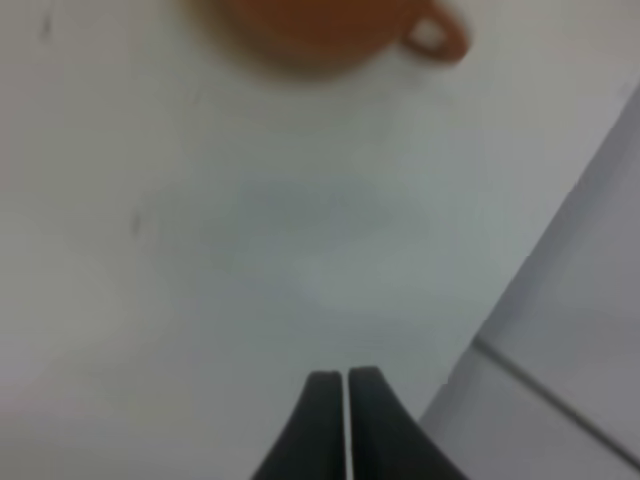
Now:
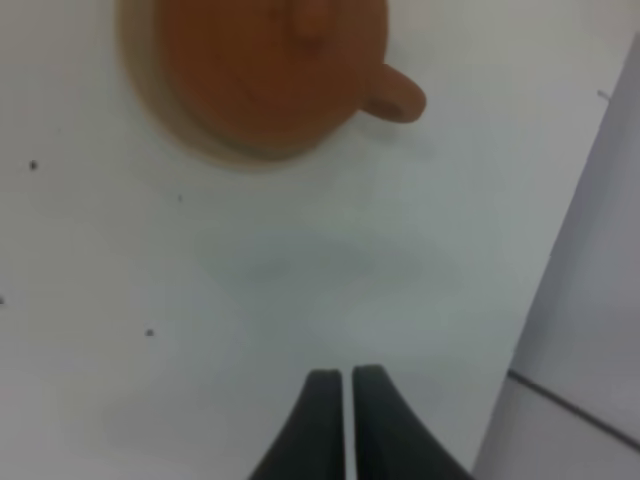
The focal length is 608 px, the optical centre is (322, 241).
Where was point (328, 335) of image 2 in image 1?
[313, 265]
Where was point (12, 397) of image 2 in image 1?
out of view
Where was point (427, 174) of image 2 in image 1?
[445, 126]
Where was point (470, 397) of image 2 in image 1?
[430, 355]
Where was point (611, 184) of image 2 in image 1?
[612, 179]
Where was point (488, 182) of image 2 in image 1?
[499, 149]
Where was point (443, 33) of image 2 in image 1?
out of view
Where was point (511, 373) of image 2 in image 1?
[473, 341]
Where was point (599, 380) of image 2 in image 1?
[559, 361]
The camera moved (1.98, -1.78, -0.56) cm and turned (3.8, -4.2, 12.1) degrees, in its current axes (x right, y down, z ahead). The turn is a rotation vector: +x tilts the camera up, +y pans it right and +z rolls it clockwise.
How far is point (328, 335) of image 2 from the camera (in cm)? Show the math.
Match in image 1: (313, 265)
Lens distortion: small
Without the rotation = (313, 265) rotated by (-3.8, 4.2, -12.1) degrees = (367, 302)
Disparity in x = 367 - 328 = 39 px
Pixels from centre = 367 - 322 = 45 px
Depth = (focal length * move right - pixels from centre * move ahead) / disparity = (608 * 1.98 - 45 * (-0.56)) / 39 = (1203.84 - (-25.2)) / 39 = 1229.04 / 39 = 31.5 cm
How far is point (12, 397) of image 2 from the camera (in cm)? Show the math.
Match in image 1: out of view, so can't triangulate
Depth: about 25.8 cm
